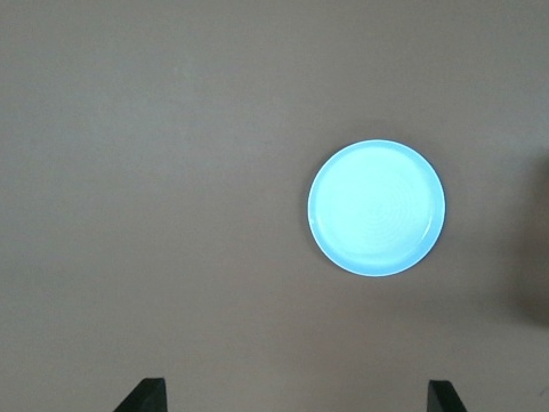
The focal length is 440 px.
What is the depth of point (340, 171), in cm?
60.6
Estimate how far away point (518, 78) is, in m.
0.595
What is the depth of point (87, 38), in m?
0.593
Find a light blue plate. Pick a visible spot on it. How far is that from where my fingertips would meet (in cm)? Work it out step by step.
Where the fingertips would meet: at (296, 404), depth ~ 16.4 cm
Light blue plate: at (378, 195), depth ~ 61.1 cm
Forward = object depth - fingertip depth = 61.1 - 16.4 = 44.7 cm
Right of the fingertips ~ 8.5 cm
Down from the fingertips ~ -12.0 cm
Distance = sqrt(forward**2 + right**2 + down**2) = sqrt(44.7**2 + 8.5**2 + (-12.0)**2) = 47.1 cm
